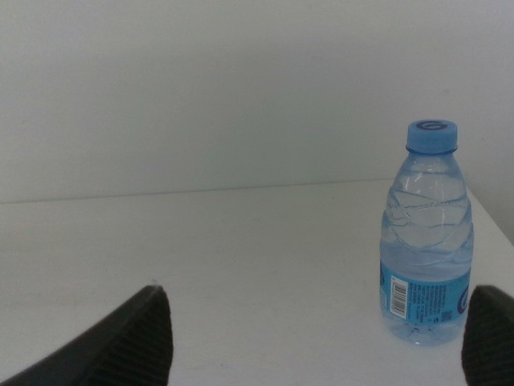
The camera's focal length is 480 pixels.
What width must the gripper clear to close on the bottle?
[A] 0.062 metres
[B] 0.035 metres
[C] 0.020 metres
A
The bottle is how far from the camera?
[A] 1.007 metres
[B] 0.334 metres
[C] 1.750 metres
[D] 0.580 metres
B
